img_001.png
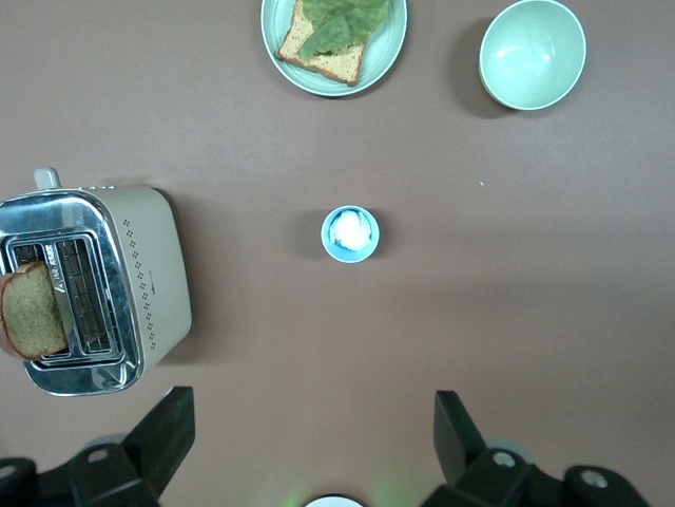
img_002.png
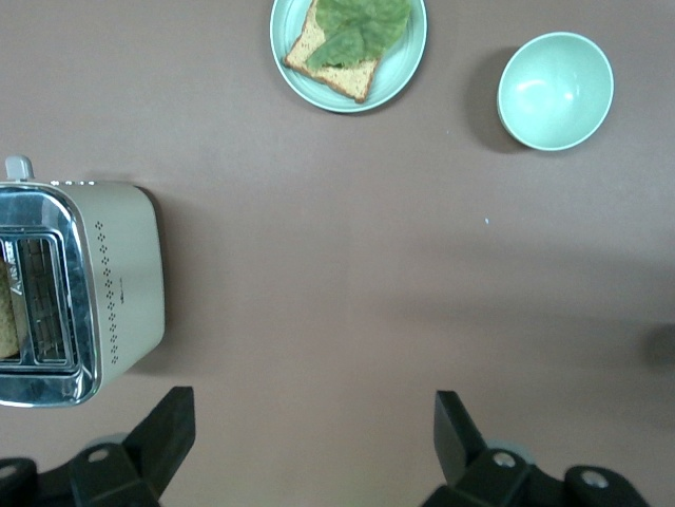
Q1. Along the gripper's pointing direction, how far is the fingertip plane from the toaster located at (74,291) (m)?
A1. 0.269 metres or so.

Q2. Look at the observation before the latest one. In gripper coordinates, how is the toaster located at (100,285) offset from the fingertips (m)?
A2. I'd say 0.272 metres left, 0.002 metres up and 0.312 metres forward.

